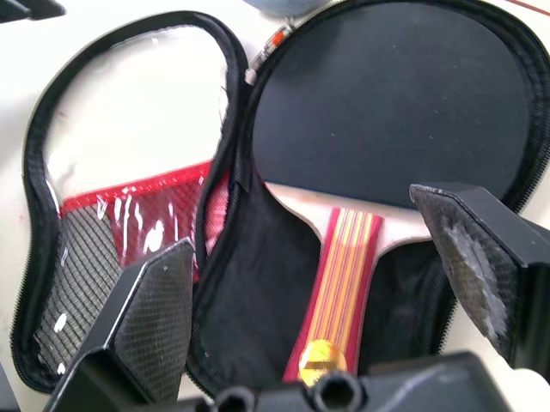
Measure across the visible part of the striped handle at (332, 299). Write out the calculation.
Actual size: about 2.5 cm
Opposite edges: (312, 293), (363, 308)
Apparent size = sqrt((363 - 312)^2 + (308 - 293)^2) = 53 px
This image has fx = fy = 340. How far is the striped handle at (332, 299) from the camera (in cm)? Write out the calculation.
Depth = focal length * actual size / apparent size = 340 * 2.5 / 53 = 16.0 cm
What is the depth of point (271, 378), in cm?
16.0
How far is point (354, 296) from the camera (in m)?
0.158
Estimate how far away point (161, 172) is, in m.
0.218
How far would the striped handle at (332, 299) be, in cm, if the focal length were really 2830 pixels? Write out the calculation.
Depth = focal length * actual size / apparent size = 2830 * 2.5 / 53 = 133.5 cm
